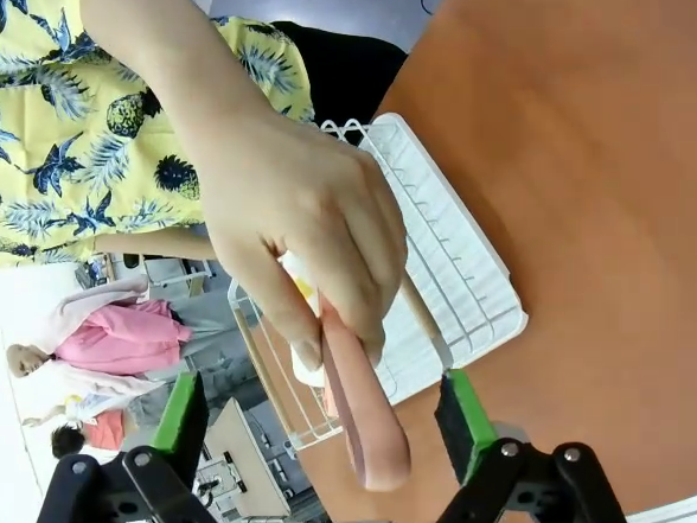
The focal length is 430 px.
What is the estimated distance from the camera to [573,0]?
306 mm

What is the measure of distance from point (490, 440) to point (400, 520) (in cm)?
77.4

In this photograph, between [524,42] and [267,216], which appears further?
[524,42]

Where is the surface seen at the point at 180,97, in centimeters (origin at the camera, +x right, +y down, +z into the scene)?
(-9.9, -9.7, 23.1)

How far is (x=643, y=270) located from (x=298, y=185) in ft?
1.01

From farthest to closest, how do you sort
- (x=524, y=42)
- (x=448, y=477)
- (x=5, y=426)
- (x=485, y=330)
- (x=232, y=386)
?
1. (x=5, y=426)
2. (x=232, y=386)
3. (x=448, y=477)
4. (x=485, y=330)
5. (x=524, y=42)

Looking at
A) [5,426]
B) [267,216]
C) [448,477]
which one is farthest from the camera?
[5,426]

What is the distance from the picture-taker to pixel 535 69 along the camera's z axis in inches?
14.31

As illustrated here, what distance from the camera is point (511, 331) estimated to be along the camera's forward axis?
0.43 meters

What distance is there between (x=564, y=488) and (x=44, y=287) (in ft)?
19.50

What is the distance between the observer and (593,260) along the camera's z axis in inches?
14.18

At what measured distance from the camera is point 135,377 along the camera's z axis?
194.9 centimetres

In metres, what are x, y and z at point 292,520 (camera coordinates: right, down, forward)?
(-0.237, 1.114, 1.622)

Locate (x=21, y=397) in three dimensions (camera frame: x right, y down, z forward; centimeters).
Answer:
(-394.1, 165.2, 396.8)

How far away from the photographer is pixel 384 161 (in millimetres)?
528

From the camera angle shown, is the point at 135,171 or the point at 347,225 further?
the point at 135,171

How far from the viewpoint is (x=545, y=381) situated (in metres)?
0.43

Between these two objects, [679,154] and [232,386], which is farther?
[232,386]

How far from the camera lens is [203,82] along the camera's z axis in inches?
9.04

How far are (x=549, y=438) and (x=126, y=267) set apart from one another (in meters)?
4.93

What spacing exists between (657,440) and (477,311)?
254mm

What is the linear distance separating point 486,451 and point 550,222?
351 millimetres

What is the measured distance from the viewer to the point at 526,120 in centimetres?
38.8
